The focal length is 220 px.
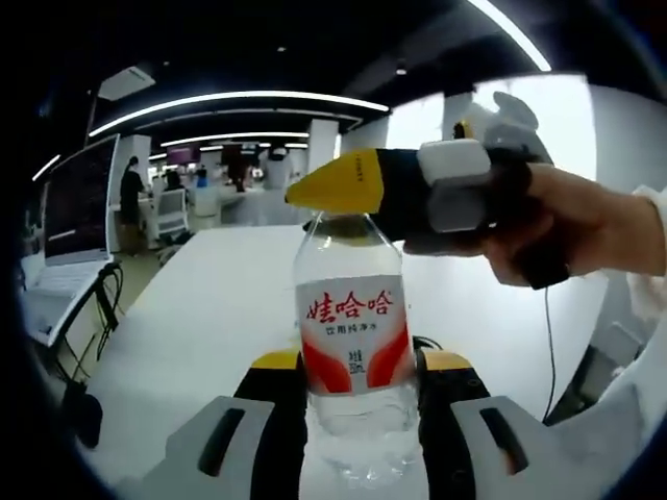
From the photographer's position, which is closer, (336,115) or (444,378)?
(444,378)

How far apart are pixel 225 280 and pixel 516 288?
900 mm

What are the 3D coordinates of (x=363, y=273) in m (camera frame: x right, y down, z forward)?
(0.004, 0.008, 0.096)

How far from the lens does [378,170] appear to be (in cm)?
8.8

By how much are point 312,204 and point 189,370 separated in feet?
1.112

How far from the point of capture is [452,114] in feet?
8.317

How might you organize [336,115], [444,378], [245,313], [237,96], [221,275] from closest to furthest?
[444,378] → [245,313] → [221,275] → [237,96] → [336,115]

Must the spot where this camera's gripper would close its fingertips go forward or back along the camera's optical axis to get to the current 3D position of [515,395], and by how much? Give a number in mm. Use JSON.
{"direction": "forward", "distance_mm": 108}

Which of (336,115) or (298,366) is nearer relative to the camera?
(298,366)

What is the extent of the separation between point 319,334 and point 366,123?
19.101 feet

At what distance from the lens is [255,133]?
490.4 centimetres

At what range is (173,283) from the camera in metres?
0.449

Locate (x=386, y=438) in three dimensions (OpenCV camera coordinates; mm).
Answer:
(37, 218, 196)

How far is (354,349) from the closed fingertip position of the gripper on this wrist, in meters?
0.043

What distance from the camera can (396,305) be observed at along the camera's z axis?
9.5 centimetres

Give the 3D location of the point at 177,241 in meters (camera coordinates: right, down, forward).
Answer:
(-2.362, -0.197, 2.241)

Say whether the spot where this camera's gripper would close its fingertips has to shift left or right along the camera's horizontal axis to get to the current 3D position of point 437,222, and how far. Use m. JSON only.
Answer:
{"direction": "right", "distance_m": 0.042}

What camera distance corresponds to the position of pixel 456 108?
2.439 meters

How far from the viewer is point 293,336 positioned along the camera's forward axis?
36.2 centimetres

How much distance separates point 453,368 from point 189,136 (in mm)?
6776

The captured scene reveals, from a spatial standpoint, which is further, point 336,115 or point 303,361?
point 336,115

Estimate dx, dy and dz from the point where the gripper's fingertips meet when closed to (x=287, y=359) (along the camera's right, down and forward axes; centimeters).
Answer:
(-2.9, -0.2, -3.2)

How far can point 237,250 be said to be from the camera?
2.365ft

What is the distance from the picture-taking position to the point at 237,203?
1492 mm

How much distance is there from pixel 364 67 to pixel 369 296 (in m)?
3.886

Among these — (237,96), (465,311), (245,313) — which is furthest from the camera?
(237,96)

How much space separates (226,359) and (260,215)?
1383mm
